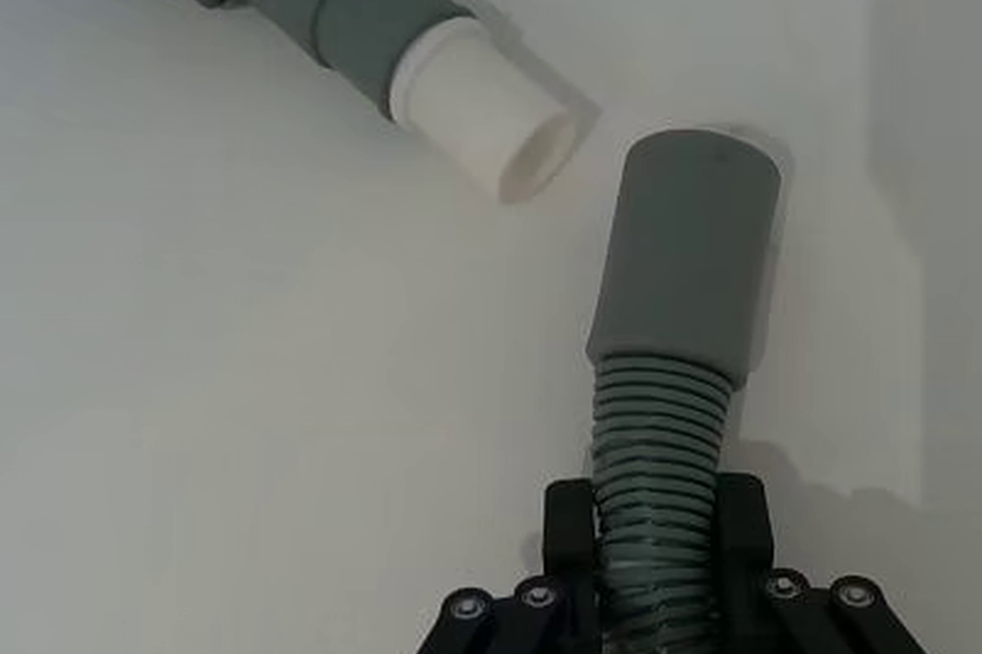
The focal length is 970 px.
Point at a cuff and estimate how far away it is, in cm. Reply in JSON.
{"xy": [684, 241], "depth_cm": 16.8}
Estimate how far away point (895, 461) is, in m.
0.164
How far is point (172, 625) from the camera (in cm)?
18.4
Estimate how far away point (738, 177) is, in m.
0.170
